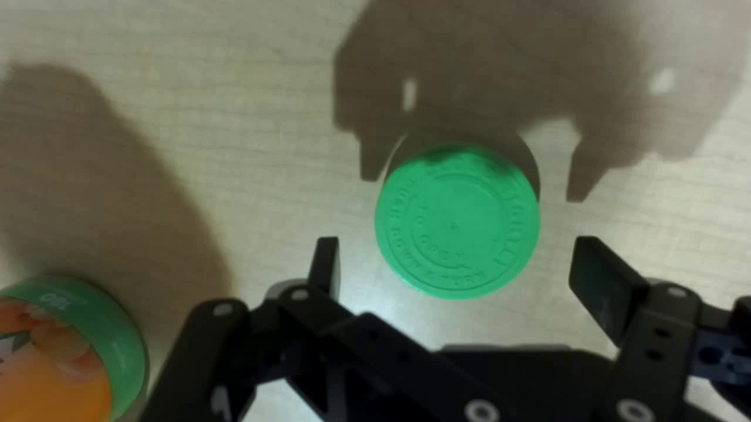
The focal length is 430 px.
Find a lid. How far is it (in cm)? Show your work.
Location: (458, 223)
Endpoints: (374, 222), (539, 222)
Apparent size = 539 − 374 = 165 px
True size ≈ 7.0 cm
Depth = focal length × true size ÷ apparent size = 430 × 7.0 ÷ 165 = 18.2 cm
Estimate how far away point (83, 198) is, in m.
0.219
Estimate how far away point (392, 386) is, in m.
0.078
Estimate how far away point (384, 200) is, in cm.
18.6
